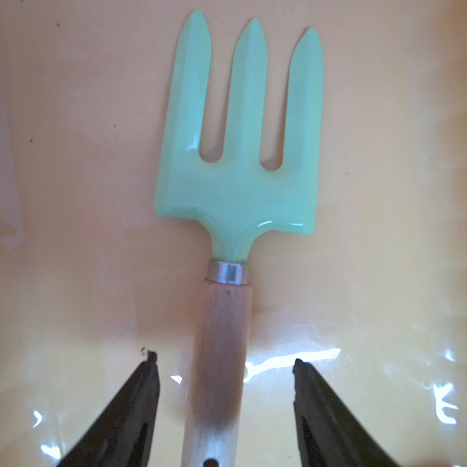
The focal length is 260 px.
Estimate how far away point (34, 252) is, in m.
0.126
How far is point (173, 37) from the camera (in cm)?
11.7
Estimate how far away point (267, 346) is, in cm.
12.4
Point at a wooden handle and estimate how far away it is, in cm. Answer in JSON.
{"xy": [210, 435], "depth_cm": 9.6}
